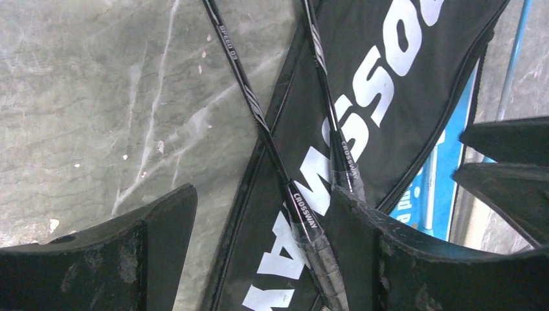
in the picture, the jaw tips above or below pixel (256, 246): Above.
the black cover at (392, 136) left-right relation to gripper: Right.
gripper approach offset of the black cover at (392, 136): 0.088 metres.
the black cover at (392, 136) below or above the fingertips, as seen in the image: Above.
